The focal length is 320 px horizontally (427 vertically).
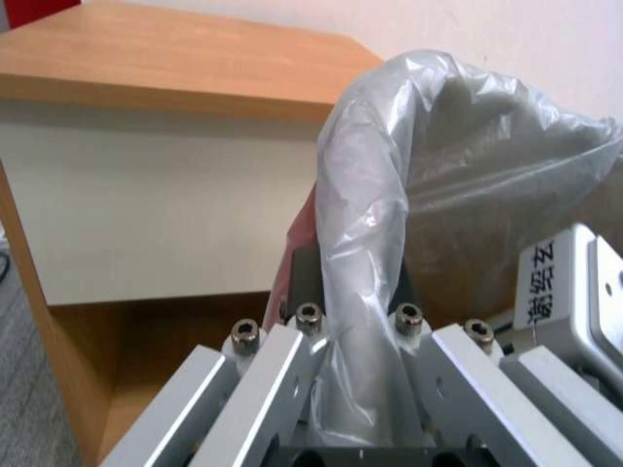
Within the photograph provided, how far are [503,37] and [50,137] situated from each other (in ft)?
2.593

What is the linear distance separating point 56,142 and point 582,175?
0.317 metres

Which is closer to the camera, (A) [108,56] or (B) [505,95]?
(B) [505,95]

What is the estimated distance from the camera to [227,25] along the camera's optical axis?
45.3cm

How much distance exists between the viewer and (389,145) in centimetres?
9.5

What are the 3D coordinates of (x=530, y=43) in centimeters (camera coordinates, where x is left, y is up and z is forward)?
(-48.5, 31.2, 69.2)

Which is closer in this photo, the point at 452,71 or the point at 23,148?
the point at 452,71

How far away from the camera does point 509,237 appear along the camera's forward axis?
147 mm

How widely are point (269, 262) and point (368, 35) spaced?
1.427 feet

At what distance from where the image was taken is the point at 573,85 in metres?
0.767

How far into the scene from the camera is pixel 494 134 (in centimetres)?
11.8

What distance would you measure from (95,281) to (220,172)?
145 mm

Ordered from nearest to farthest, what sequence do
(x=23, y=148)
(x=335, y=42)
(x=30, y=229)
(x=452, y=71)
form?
(x=452, y=71)
(x=23, y=148)
(x=30, y=229)
(x=335, y=42)

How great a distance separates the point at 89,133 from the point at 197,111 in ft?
0.266

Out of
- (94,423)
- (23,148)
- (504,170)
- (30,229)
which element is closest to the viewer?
(504,170)

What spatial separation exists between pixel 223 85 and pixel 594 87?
96.4cm

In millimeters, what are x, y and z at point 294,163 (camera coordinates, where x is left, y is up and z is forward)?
(14, 46, 285)

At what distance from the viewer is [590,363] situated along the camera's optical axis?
0.096 metres

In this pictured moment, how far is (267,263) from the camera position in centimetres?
32.9

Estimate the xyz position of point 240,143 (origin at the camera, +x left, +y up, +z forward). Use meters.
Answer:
(0.059, 0.056, 0.266)

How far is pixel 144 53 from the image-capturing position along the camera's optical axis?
0.930 ft

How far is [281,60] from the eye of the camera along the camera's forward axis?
341 mm

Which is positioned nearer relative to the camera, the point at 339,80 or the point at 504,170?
the point at 504,170
